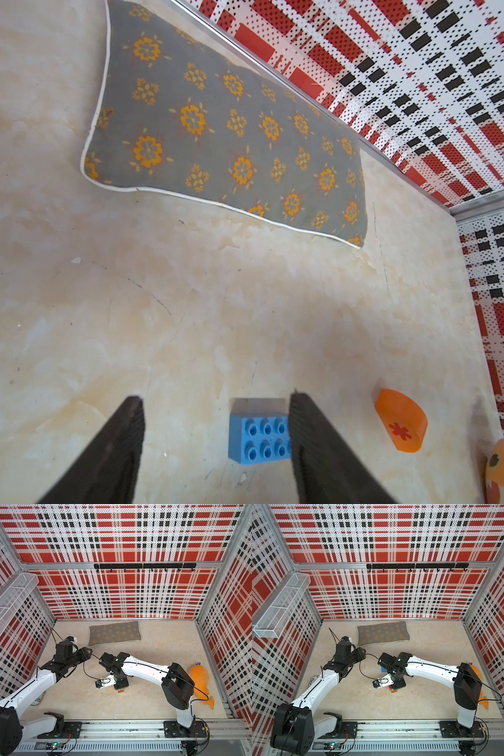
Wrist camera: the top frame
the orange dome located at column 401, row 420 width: 4.9 cm
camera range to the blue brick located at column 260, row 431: 24.4 cm
